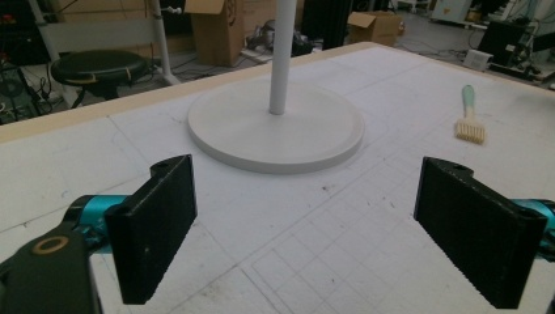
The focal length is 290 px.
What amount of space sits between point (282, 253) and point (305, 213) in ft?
0.139

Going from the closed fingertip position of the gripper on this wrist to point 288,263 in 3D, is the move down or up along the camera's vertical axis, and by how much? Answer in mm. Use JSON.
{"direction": "down", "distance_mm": 64}

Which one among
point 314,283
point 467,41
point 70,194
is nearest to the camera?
point 314,283

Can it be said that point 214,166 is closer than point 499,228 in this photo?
No

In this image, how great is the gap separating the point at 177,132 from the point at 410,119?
29.3 cm

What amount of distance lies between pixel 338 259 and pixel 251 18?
299.6 centimetres

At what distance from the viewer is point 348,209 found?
23.4cm

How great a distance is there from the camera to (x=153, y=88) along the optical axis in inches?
73.92

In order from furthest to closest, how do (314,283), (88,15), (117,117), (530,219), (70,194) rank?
(88,15) → (117,117) → (70,194) → (314,283) → (530,219)

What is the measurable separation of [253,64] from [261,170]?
88.55 inches

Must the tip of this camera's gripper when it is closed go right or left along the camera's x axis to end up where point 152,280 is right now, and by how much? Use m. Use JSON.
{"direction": "left", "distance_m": 0.042}

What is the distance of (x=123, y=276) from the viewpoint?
68 millimetres

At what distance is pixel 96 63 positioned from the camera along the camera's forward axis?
1017mm

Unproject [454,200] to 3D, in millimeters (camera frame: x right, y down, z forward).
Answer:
(53, 13, 84)

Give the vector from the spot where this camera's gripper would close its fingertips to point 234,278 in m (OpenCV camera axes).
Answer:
(-0.037, 0.069, 0.066)

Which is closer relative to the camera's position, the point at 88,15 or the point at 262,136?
the point at 262,136

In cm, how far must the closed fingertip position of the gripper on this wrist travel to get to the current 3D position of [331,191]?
14.5

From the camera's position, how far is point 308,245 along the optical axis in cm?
20.3

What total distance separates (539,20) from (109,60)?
332.5 cm

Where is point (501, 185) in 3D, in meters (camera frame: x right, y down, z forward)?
(0.219, 0.027, 0.275)

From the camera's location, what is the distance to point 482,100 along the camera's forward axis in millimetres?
449

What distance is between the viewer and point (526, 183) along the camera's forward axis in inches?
11.02

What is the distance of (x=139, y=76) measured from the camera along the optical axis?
1058 millimetres

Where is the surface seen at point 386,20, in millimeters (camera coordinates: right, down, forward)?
(1038, -1306, 2690)

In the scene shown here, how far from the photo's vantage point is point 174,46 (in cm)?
248.5

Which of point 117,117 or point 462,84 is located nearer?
point 117,117

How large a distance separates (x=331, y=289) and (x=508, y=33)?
331.2cm
